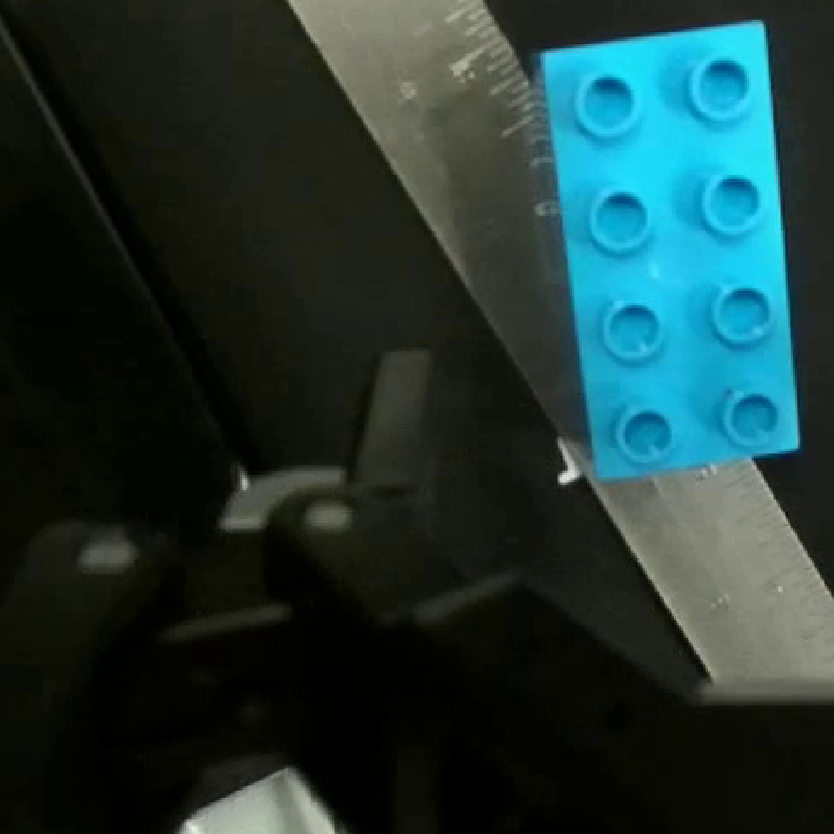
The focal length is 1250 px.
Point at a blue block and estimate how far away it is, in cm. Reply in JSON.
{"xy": [652, 99], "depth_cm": 17.4}
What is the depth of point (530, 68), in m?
0.20
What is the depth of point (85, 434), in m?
0.21
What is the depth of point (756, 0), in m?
0.20
